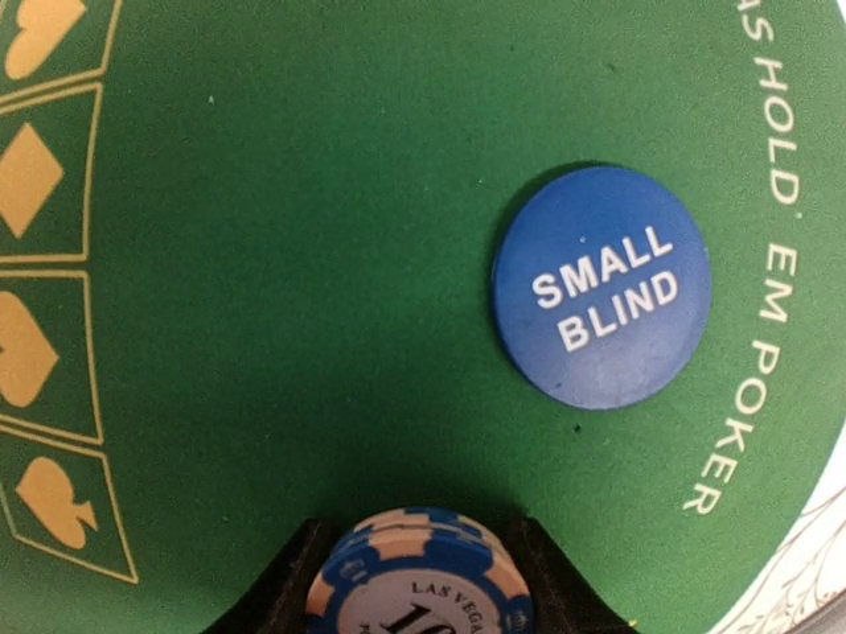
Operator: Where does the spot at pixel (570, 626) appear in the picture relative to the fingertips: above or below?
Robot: below
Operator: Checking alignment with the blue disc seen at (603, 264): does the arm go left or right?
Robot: right
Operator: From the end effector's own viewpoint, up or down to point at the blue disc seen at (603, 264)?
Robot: up
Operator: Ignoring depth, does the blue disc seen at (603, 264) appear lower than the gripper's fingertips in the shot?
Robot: no
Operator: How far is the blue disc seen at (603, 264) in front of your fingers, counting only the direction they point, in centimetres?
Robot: 1.5
